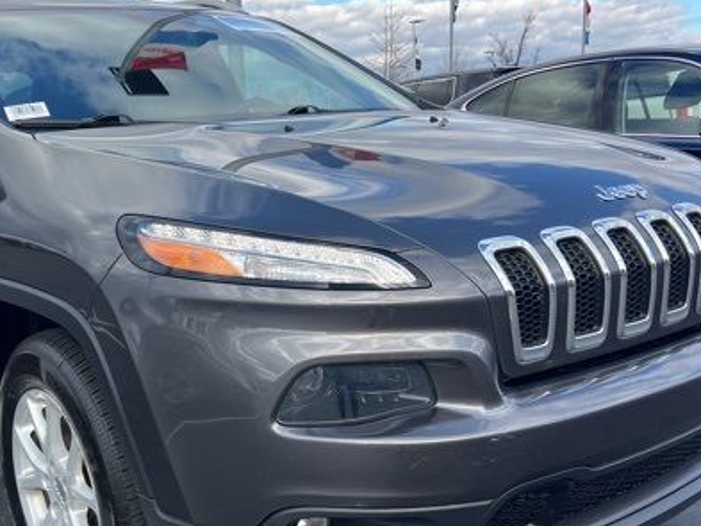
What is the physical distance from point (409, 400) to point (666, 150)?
60.3 inches

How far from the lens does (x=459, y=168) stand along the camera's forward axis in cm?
219

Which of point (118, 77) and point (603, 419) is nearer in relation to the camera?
point (603, 419)

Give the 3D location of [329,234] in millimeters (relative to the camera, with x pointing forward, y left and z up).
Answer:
(1831, 43, 56)

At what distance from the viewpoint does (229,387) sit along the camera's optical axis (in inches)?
68.4

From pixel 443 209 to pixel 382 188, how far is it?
0.15 metres

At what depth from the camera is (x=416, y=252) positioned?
1.84m

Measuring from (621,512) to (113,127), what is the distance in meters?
1.69

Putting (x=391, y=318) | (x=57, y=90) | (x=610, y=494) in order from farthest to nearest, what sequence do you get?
(x=57, y=90)
(x=610, y=494)
(x=391, y=318)

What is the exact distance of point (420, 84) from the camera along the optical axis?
12.3 metres

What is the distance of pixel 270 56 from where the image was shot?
348 centimetres

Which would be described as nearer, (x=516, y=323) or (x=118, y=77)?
(x=516, y=323)

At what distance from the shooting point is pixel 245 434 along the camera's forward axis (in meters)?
1.73

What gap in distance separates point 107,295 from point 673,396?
4.12ft

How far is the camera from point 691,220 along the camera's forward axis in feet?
7.75

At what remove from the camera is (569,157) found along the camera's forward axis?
2.42 metres

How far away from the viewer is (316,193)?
6.41 feet

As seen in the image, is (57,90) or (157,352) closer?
(157,352)

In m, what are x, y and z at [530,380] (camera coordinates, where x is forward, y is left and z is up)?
(1.92, -0.37, -0.24)

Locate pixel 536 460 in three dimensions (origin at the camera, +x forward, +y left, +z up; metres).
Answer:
(1.81, -0.36, -0.39)

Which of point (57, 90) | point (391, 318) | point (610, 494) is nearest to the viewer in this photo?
point (391, 318)

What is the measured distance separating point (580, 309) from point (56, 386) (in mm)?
1211

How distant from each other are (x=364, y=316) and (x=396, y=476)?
0.31 meters
